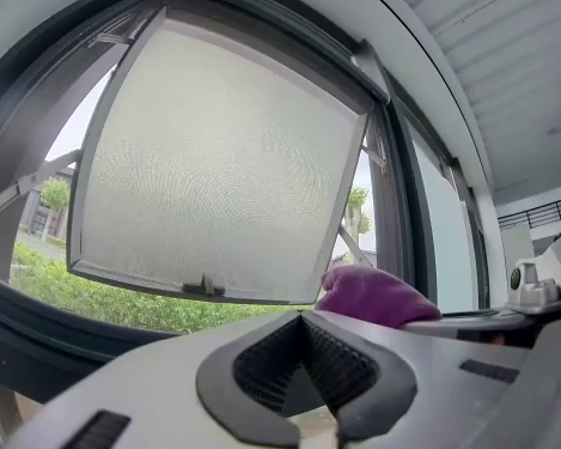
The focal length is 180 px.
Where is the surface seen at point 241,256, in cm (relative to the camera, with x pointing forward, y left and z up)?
(47.8, 10.6, -8.6)

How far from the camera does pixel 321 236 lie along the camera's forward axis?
0.575m

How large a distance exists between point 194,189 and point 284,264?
317 mm

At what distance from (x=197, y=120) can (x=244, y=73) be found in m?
0.194

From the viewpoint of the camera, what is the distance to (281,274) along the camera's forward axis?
52.9 centimetres

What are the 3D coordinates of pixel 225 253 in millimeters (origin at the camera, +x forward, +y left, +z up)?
(461, 143, -74)

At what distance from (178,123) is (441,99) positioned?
5.765 ft

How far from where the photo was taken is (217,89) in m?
0.403

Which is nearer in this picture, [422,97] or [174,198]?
[174,198]

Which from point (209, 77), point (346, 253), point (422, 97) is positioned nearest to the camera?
point (209, 77)

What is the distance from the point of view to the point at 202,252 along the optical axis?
0.438m

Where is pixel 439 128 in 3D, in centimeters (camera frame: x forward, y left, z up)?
(118.1, -144.3, 89.8)

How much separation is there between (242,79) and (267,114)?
0.405ft

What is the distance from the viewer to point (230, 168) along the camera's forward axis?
447 mm

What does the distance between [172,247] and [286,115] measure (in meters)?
0.470

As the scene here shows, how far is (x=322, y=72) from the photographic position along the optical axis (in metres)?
0.447

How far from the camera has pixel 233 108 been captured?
42.8cm

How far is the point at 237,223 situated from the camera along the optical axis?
0.468 meters

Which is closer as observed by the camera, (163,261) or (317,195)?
(163,261)

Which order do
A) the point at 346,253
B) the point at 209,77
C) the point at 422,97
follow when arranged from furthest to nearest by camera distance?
the point at 422,97
the point at 346,253
the point at 209,77

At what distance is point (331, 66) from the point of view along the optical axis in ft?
1.380

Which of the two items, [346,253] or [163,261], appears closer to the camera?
[163,261]

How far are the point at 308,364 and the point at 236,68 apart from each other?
62.5 centimetres
